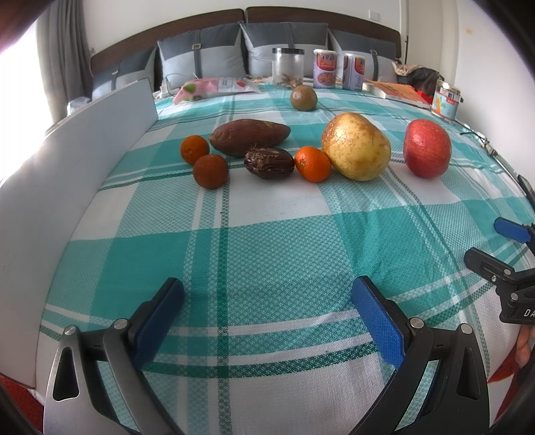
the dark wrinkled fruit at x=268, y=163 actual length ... 42 millimetres
